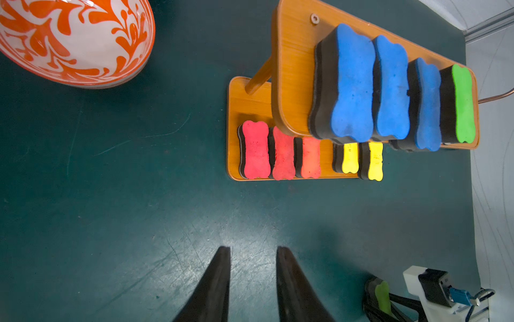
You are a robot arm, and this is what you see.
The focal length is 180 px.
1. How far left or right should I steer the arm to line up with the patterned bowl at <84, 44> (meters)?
Left 0.171m
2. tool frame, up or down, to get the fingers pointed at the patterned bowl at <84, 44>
Up
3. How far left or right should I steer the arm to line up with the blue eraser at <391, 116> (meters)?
Right 0.098m
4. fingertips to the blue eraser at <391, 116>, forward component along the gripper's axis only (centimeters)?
6.3cm
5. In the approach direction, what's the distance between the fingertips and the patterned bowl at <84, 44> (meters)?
0.147m
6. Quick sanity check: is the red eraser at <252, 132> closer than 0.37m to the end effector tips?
Yes
